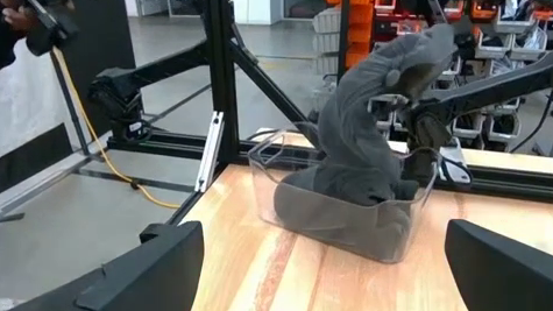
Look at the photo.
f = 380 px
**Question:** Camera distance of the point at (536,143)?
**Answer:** About 257 cm

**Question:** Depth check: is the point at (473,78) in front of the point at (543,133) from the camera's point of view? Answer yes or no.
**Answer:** Yes

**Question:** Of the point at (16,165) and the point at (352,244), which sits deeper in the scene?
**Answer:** The point at (16,165)

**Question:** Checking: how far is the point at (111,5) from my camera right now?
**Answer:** About 294 cm

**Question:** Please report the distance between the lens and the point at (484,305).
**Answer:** About 9 cm

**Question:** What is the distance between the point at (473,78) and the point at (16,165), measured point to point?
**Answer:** About 277 cm

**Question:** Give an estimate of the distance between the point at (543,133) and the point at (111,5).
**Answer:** About 337 cm

